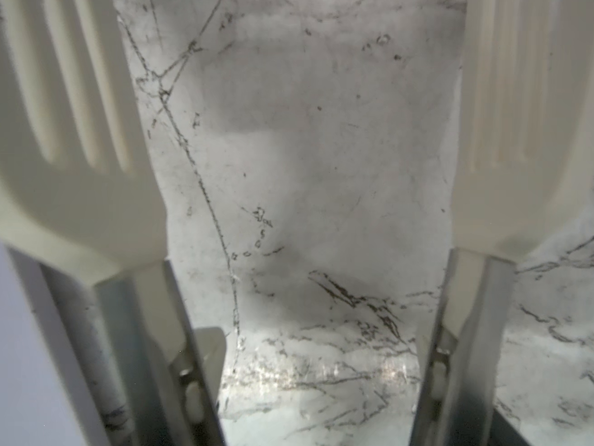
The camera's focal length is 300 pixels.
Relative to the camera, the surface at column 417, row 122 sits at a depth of 100mm.
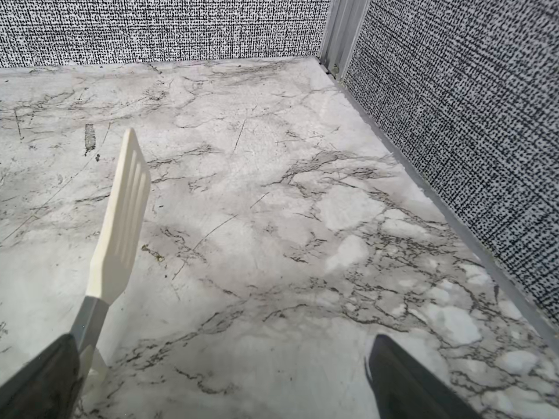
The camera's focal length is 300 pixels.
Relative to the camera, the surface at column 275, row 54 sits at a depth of 449mm.
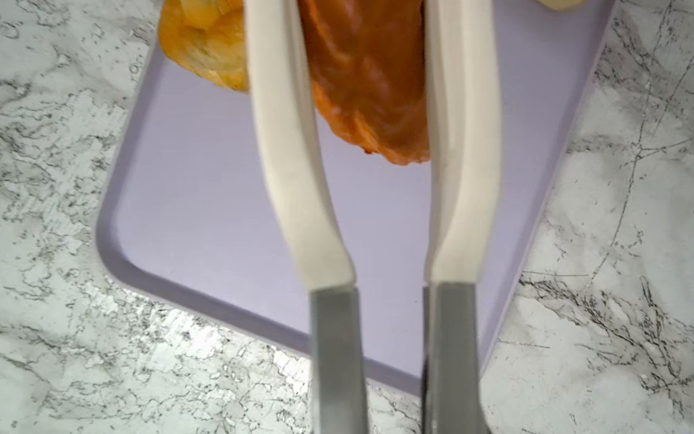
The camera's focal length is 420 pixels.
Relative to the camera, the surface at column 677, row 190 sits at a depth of 259mm.
